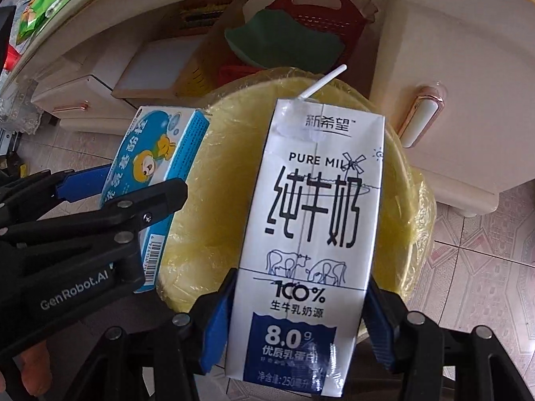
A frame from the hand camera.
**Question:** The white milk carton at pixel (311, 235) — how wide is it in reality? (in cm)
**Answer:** 5.1

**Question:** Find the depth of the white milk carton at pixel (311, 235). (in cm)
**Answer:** 9.4

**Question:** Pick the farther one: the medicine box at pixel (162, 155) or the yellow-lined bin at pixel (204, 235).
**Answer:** yellow-lined bin

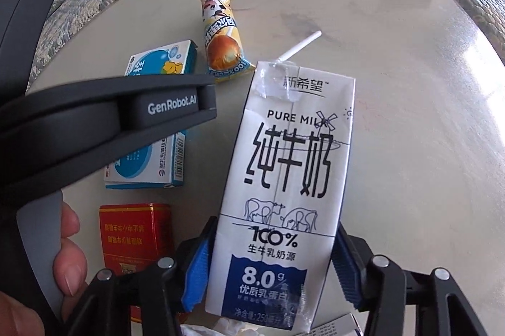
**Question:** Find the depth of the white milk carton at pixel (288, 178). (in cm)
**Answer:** 9.3

